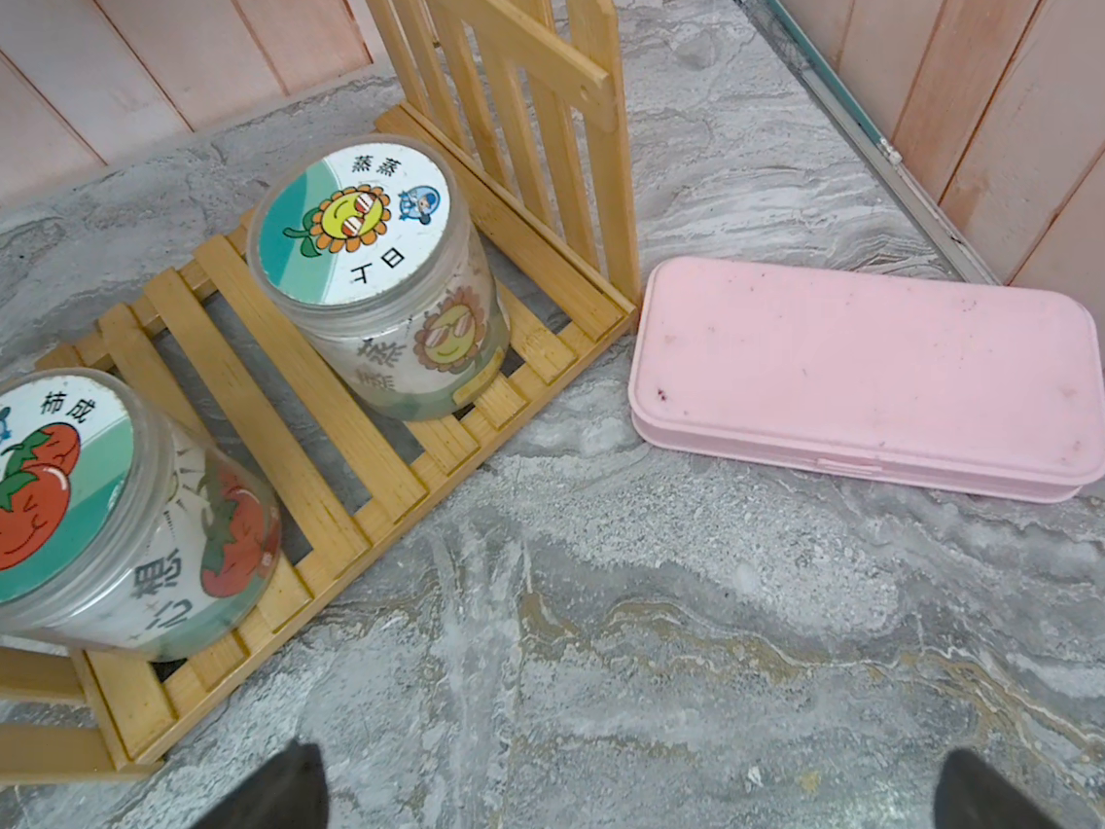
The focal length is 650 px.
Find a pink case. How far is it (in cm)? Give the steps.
Position in the image: (870, 376)
Edges: (862, 478), (889, 276)
Size in pixels = sqrt((889 - 862)^2 + (478 - 276)^2) = 204 px
Physical size: about 9.2 cm
Depth = focal length * physical size / size in pixels = 650 * 9.2 / 204 = 29.3 cm
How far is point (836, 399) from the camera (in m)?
0.289
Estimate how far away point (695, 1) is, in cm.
46.0
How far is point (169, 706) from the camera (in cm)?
26.8
